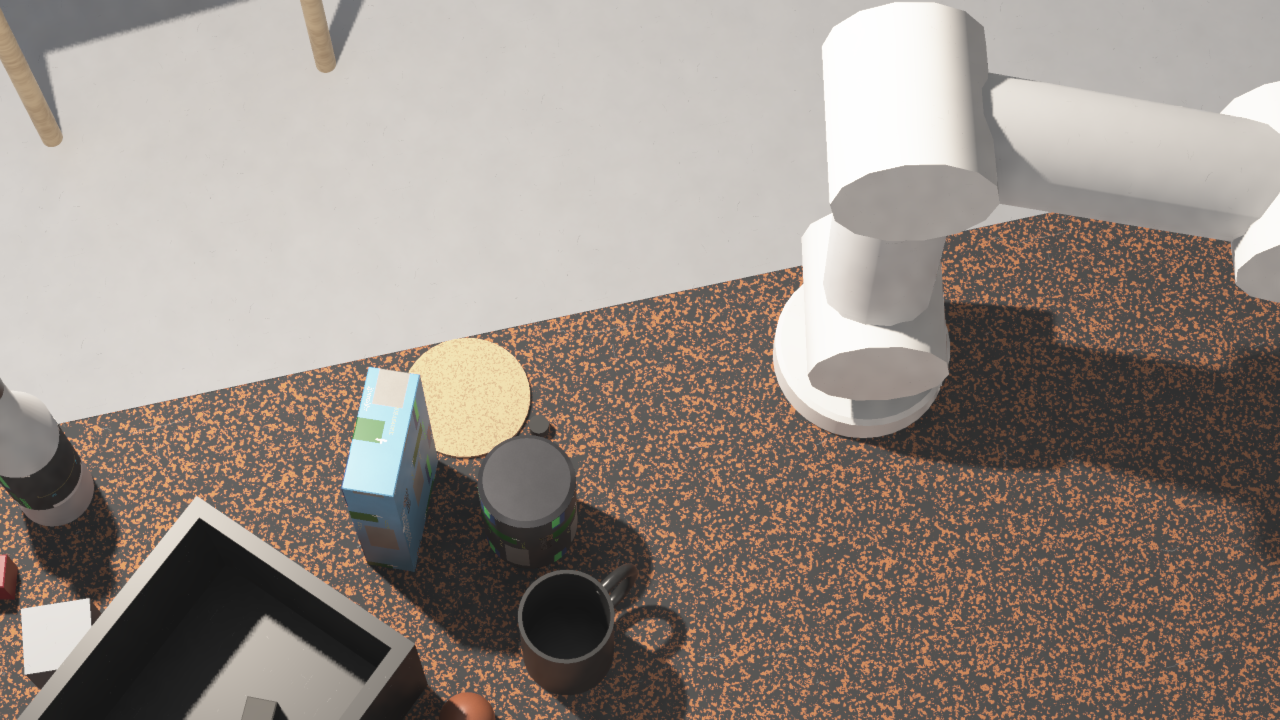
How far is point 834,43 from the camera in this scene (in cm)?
134.9

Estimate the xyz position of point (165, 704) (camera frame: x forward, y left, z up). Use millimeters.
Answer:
(1591, 364, -264)

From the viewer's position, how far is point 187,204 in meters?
2.761

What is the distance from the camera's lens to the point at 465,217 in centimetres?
276.0

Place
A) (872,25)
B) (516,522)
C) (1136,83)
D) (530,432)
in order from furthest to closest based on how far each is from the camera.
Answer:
(1136,83) > (530,432) > (516,522) > (872,25)

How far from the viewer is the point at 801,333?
1.686 metres

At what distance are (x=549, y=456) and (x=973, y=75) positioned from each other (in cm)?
44.8

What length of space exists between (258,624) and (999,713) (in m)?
0.579

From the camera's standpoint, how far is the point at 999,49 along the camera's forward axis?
9.431 feet

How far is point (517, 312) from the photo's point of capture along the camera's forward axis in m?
2.707

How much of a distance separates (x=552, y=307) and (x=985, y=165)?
4.750 ft

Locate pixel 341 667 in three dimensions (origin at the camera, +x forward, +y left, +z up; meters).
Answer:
(1.605, 0.231, -0.238)

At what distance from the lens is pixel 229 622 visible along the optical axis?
1.617 metres

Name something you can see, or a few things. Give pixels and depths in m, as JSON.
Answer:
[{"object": "cap", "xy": [539, 426], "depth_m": 1.676}, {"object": "coaster", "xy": [472, 395], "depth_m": 1.694}]

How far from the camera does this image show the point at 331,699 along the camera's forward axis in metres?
1.595

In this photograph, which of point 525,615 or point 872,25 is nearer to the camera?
point 872,25

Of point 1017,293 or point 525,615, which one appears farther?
point 1017,293

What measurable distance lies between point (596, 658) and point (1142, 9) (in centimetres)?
171.1
